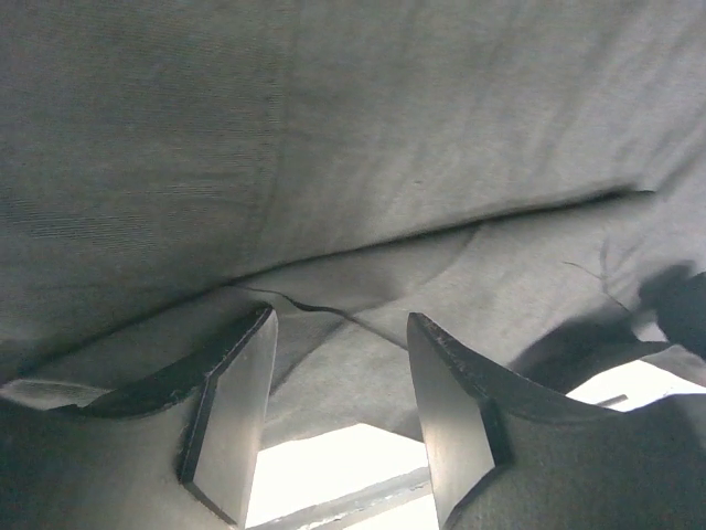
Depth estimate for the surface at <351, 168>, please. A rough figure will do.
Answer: Approx. 0.12 meters.
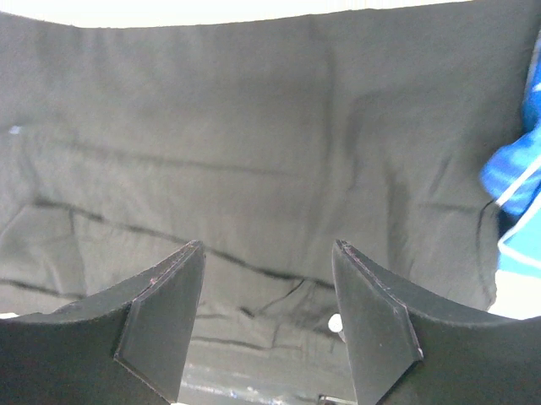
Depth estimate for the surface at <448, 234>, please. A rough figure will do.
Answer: Approx. 0.22 meters.
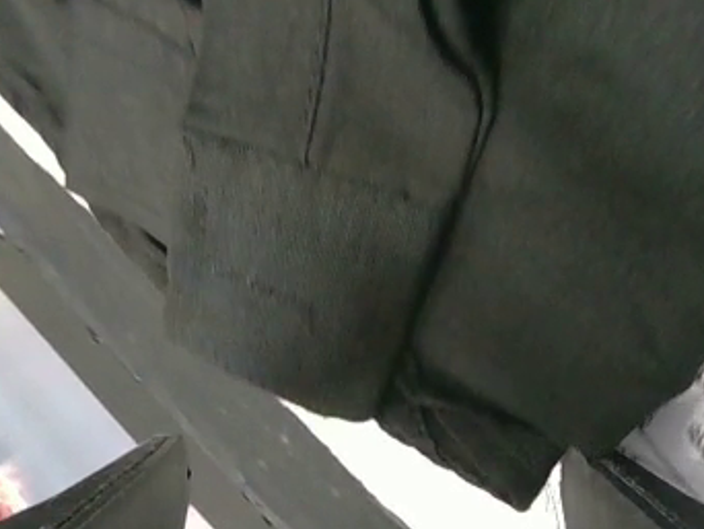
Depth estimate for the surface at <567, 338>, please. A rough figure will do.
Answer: Approx. 0.13 meters.
